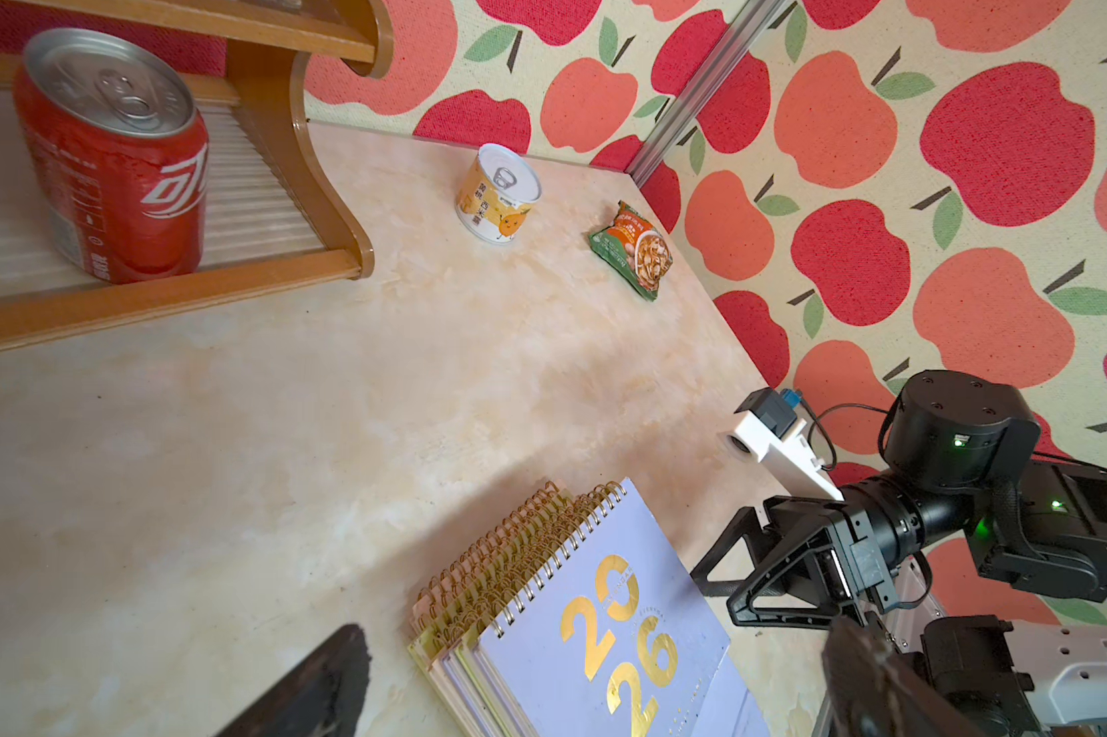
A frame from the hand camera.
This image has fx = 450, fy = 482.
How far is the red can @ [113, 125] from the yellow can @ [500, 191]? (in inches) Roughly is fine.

It comes to 11 in.

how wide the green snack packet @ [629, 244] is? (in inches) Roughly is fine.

About 4 in, judging by the image.

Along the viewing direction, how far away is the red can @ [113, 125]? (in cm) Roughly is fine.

Roughly 20 cm from the viewpoint.

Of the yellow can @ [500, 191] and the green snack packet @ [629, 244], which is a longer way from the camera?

The green snack packet, by depth.

